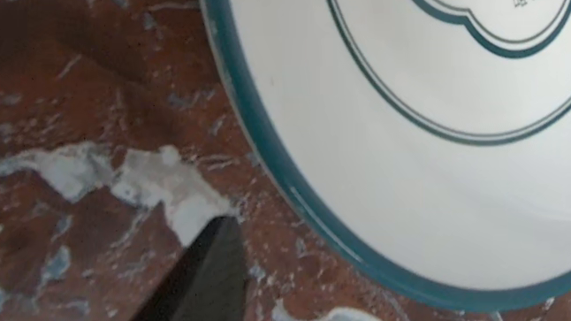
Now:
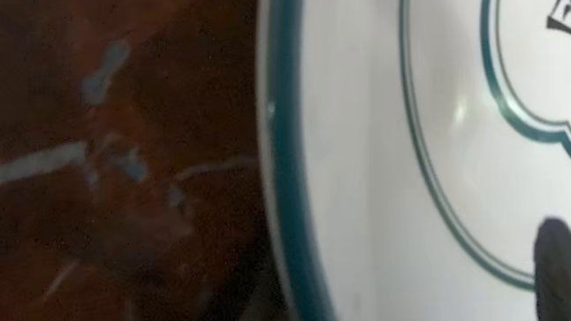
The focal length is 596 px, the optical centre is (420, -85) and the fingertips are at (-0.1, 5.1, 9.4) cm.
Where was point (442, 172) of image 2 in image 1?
[356, 31]
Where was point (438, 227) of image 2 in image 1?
[356, 73]
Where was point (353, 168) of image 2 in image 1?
[275, 17]
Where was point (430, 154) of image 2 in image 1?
[344, 16]
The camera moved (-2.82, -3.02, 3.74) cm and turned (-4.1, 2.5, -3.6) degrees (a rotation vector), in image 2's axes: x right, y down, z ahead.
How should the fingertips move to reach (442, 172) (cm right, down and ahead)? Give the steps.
In image 1: (356, 31)
Lens distortion: small
With the camera's turn undone = (356, 31) rotated by (4.1, -2.5, 3.6) degrees = (325, -17)
Disparity in y = -17 - 172 = -189 px
Pixels from centre = -17 - (-85) = 68 px
Depth = (focal length * move down - pixels from centre * move ahead) / disparity = (596 * (-3.02) - 68 * 3.74) / (-189) = (-1799.92 - 254.32) / (-189) = -2054.24 / (-189) = 10.9 cm
Right of the camera ≈ 0.4 cm
Down from the camera ≈ 4.4 cm
From the fingertips = (right, down, depth) - fingertips = (0.4, 4.4, 10.9) - (-0.1, 5.1, 9.4) = (0.5, -0.7, 1.5) cm
If I closed now, would that point be between the fingertips? no
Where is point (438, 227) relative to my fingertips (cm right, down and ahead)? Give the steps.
In image 1: (356, 73)
Lens distortion: small
With the camera's turn undone = (356, 73) rotated by (4.1, -2.5, 3.6) degrees = (322, 24)
Disparity in y = 24 - 227 = -203 px
Pixels from centre = 24 - (-85) = 109 px
Depth = (focal length * move down - pixels from centre * move ahead) / disparity = (596 * (-3.02) - 109 * 3.74) / (-203) = (-1799.92 - 407.66) / (-203) = -2207.58 / (-203) = 10.9 cm
Right of the camera ≈ 0.3 cm
Down from the camera ≈ 5.3 cm
From the fingertips = (right, down, depth) - fingertips = (0.3, 5.3, 10.9) - (-0.1, 5.1, 9.4) = (0.4, 0.2, 1.5) cm
If I closed now, would that point be between the fingertips? maybe
